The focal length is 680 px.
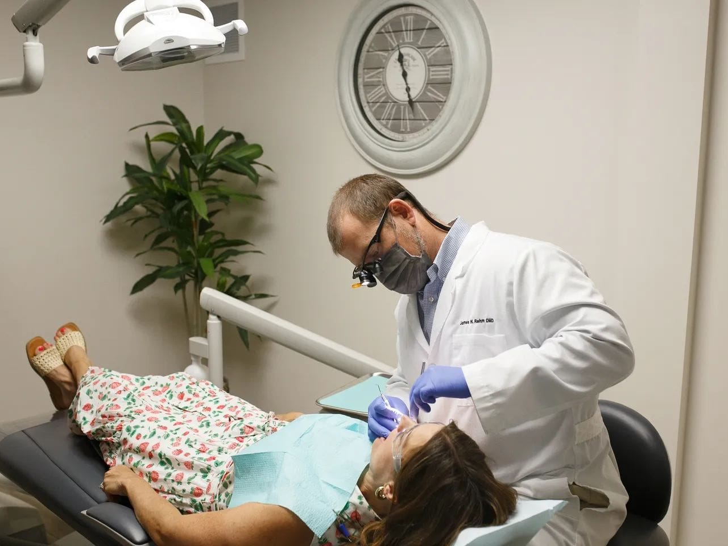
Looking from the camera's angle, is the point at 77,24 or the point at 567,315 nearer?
the point at 567,315

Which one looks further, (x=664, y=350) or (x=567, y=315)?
(x=664, y=350)

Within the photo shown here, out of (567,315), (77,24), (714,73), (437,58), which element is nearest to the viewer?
(567,315)

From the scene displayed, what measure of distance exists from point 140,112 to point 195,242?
2.34 ft

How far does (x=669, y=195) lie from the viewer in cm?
204

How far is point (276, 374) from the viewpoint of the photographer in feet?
11.2

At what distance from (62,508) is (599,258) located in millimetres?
1765

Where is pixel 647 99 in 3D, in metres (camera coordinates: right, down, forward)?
(0.86, -0.53, 2.03)

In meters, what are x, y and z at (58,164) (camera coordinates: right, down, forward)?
(-1.34, -0.48, 3.03)

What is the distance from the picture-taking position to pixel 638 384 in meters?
2.16

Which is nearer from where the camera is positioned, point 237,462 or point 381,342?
point 237,462

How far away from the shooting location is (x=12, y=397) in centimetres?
301

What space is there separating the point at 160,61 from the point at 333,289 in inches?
67.6

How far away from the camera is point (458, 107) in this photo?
2.50 metres

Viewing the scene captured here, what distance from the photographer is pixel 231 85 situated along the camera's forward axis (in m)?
3.38

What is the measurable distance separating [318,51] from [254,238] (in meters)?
0.96

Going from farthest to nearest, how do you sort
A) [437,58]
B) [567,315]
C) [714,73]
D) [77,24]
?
[77,24] > [437,58] > [714,73] > [567,315]

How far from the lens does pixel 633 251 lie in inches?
83.5

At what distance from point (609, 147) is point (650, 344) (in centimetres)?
65

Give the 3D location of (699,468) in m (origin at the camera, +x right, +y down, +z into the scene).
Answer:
(1.07, 0.62, 2.14)

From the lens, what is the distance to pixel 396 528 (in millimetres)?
1239

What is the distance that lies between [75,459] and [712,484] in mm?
1895

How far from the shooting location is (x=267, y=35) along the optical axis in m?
3.17
